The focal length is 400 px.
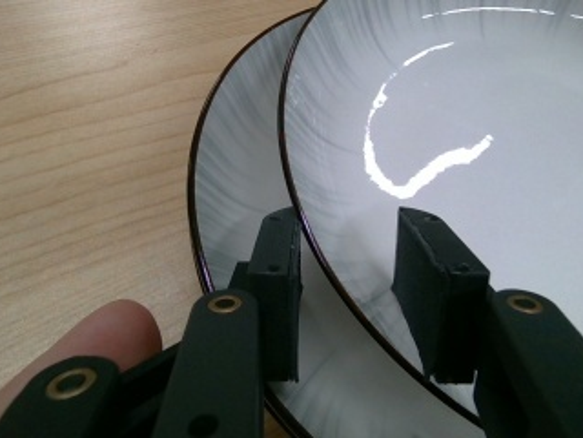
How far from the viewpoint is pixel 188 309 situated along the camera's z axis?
0.414ft

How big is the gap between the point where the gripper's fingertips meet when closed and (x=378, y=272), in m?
0.01

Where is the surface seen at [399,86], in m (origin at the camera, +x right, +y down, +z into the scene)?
(0.045, -0.055, 0.161)

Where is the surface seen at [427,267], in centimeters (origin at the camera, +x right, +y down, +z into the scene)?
(2.7, 1.0, 7.7)

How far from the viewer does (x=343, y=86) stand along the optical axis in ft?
0.48

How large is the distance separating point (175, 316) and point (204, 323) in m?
0.07

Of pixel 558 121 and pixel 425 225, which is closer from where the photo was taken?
pixel 425 225

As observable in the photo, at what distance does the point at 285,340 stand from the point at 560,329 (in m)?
0.05

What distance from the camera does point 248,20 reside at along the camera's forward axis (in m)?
0.20

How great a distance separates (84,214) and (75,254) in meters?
0.01

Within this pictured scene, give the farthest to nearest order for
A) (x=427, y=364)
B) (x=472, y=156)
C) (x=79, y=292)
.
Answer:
(x=472, y=156) → (x=79, y=292) → (x=427, y=364)

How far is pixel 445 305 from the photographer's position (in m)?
0.07

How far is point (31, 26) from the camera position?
0.17 metres

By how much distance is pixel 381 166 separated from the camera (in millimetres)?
144

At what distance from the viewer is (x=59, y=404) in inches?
2.04

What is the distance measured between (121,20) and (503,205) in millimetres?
181

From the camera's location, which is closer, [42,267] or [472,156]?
[42,267]

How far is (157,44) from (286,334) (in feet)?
0.51

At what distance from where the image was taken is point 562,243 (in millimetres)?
144

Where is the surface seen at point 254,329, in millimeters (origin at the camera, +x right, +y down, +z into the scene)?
(-6, 17, 61)

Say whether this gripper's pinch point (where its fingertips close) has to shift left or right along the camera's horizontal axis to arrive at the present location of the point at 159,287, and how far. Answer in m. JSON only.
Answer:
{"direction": "left", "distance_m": 0.058}

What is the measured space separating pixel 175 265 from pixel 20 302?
0.04 metres

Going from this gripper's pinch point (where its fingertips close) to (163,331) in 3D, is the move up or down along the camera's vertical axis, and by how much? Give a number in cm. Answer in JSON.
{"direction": "down", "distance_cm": 2.6}

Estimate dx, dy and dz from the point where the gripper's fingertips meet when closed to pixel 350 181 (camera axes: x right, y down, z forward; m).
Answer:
(0.004, -0.020, 0.022)

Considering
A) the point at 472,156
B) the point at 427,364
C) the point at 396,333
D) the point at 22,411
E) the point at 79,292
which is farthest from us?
the point at 472,156

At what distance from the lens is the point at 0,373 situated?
110 mm

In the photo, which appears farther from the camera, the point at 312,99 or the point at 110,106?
the point at 110,106
